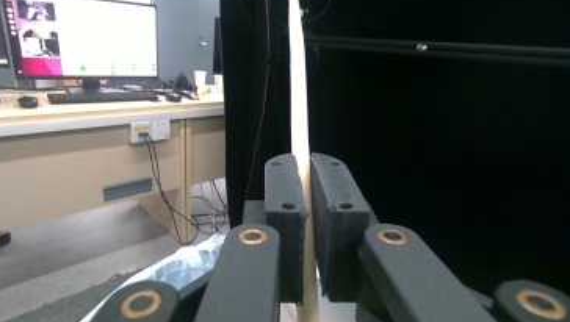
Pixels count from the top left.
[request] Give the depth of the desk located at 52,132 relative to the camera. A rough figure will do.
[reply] ~117 cm
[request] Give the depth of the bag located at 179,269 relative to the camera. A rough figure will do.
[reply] ~24 cm
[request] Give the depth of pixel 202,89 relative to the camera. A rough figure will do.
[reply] ~183 cm
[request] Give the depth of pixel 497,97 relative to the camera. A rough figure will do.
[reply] ~92 cm
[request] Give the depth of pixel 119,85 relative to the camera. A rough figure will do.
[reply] ~164 cm
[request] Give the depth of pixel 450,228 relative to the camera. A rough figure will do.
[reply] ~107 cm
